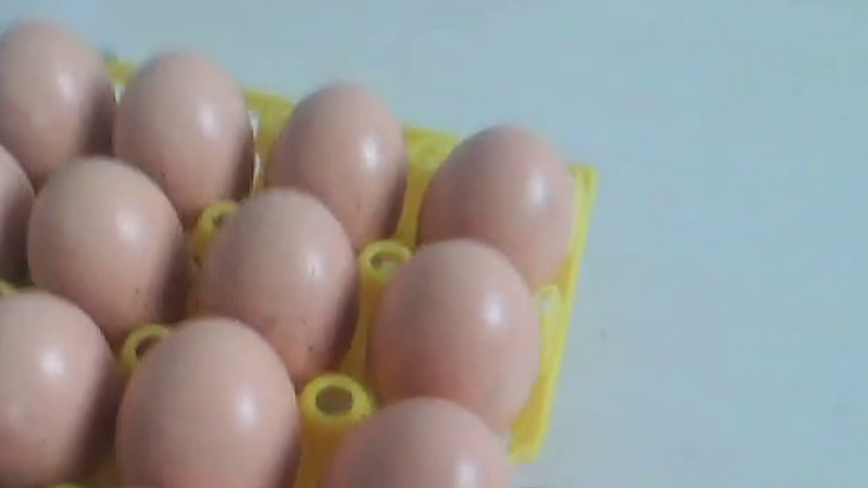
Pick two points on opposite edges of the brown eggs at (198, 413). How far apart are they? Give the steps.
Real size ≈ 4.2 cm
Edges: (138, 366), (288, 485)
Size in pixels = sqrt((288 - 138)^2 + (485 - 366)^2) = 191 px
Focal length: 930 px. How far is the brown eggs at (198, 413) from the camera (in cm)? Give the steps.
Distance from the camera = focal length * real size / size in pixels = 930 * 4.2 / 191 = 20.5 cm
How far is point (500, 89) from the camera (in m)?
0.383
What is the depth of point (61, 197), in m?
0.234
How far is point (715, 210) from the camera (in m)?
0.339
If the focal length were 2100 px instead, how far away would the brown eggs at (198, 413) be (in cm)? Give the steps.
Distance from the camera = focal length * real size / size in pixels = 2100 * 4.2 / 191 = 46.2 cm
